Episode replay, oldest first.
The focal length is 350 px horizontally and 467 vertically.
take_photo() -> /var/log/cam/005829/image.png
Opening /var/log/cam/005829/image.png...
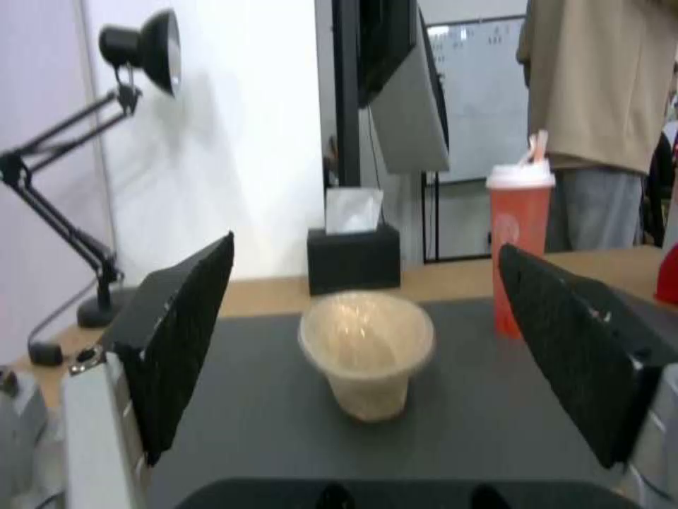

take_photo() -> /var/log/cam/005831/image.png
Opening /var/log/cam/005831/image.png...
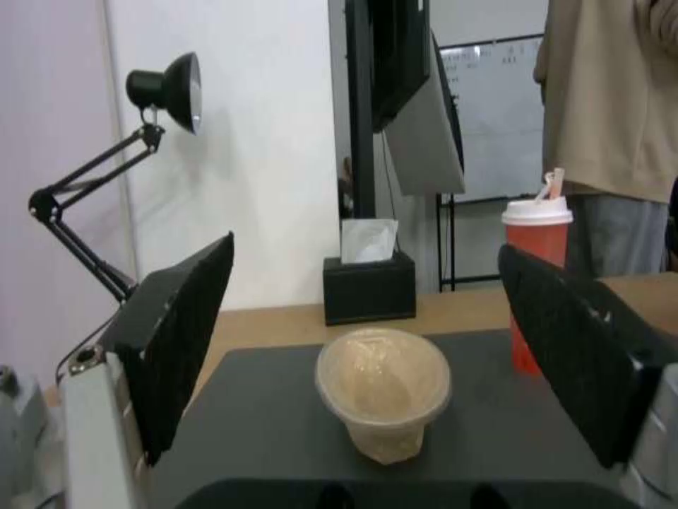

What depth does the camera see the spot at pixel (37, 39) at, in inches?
31.5

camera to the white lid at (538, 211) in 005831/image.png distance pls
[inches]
17.5

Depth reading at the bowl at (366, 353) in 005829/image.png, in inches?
17.3

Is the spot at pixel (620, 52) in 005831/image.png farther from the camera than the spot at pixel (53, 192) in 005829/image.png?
Yes

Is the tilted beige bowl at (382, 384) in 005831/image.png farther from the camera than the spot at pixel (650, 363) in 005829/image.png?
Yes

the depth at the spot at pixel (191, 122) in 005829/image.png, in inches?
32.0

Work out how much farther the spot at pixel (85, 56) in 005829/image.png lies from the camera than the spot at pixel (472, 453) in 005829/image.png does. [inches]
17.9

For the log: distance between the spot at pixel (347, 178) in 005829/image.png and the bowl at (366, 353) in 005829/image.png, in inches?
24.0

